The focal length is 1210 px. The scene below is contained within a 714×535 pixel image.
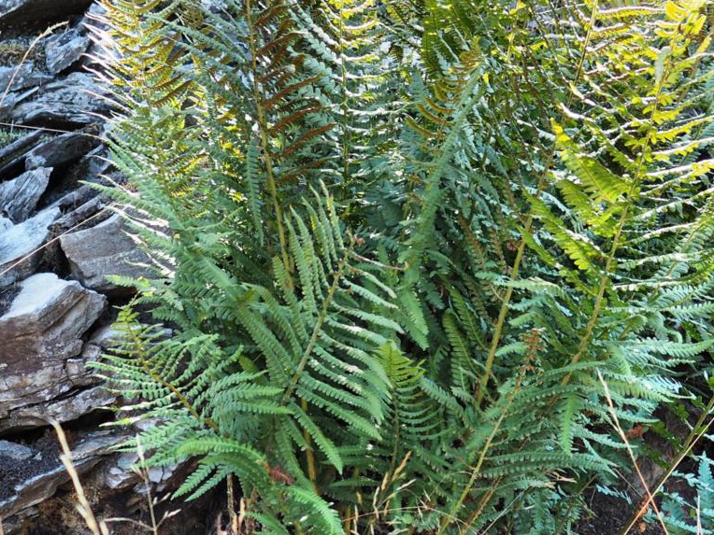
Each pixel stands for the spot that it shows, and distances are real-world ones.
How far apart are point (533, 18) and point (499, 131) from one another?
0.21 meters

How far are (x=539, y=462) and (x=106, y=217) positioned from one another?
3.89 feet

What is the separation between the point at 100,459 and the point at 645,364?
1.13 meters

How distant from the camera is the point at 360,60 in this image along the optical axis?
6.55 ft

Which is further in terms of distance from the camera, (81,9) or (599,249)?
(81,9)

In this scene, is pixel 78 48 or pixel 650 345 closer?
pixel 650 345

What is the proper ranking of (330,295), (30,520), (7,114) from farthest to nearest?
(7,114) → (30,520) → (330,295)

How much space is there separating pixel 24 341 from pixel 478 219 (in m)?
1.02

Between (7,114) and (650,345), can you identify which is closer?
(650,345)

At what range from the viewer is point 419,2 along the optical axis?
212 centimetres

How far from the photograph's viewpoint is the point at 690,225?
1.92 metres

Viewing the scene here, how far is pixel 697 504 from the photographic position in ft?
7.86

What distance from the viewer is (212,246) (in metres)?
1.97

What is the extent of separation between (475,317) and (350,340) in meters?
0.21

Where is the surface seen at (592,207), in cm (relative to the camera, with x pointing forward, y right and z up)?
(181, 35, 9)

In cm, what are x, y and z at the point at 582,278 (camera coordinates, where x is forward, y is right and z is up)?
(194, 37, -2)

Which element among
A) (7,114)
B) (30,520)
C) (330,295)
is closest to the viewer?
(330,295)

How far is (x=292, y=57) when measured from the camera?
1984 millimetres

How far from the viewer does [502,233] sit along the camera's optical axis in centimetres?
197

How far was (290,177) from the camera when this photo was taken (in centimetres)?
202

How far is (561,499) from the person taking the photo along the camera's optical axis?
7.48ft

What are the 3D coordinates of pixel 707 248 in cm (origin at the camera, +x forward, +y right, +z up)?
(213, 62, 3)

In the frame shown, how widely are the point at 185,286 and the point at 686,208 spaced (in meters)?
0.99
